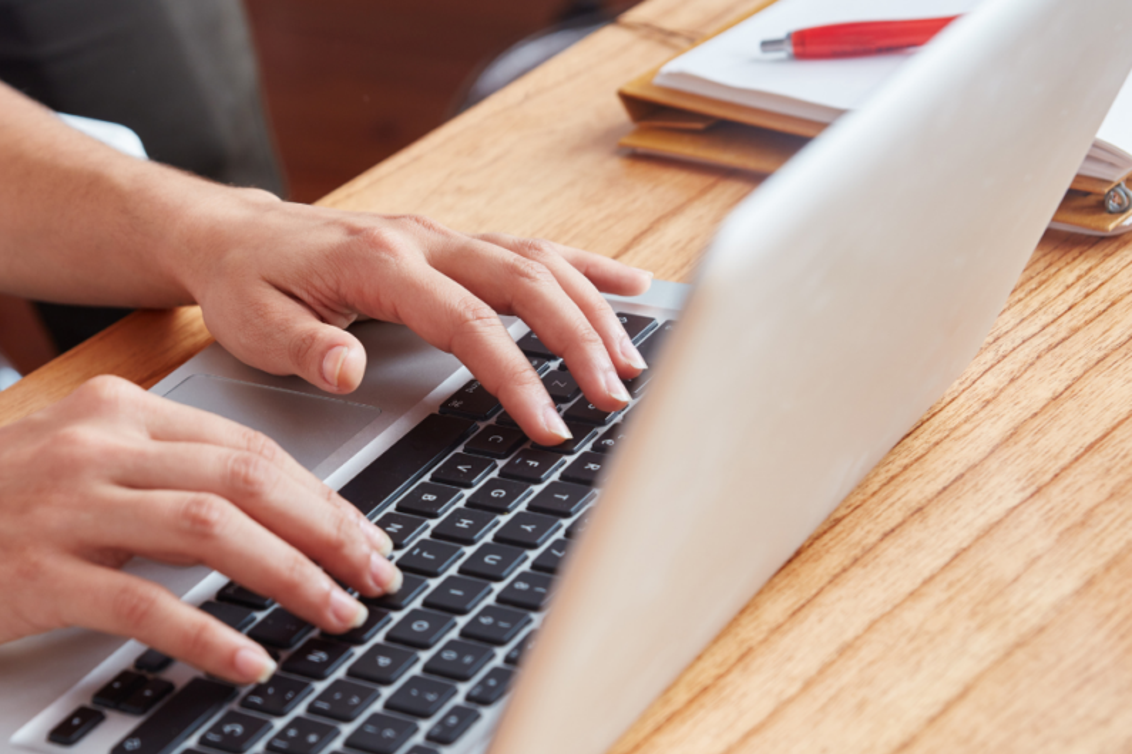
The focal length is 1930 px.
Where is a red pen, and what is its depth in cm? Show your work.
Position in the image: (856, 39)
Opposite edges: (763, 49), (956, 16)
Apparent size = √((956 − 763)² + (49 − 16)²) = 196 px
Physical size ≈ 9.2 cm
Depth = focal length × physical size ÷ apparent size = 1930 × 9.2 ÷ 196 = 90.6 cm
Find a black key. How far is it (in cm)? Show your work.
Position in the image: (405, 463)
Opposite edges: (349, 501), (470, 423)
Apparent size = √((470 − 349)² + (501 − 423)²) = 144 px
Physical size ≈ 5.4 cm
Depth = focal length × physical size ÷ apparent size = 1930 × 5.4 ÷ 144 = 72.4 cm
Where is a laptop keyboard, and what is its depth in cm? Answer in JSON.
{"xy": [410, 636], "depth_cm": 63.6}
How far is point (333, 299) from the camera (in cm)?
80.5
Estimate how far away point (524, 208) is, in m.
0.921
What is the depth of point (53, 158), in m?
0.907
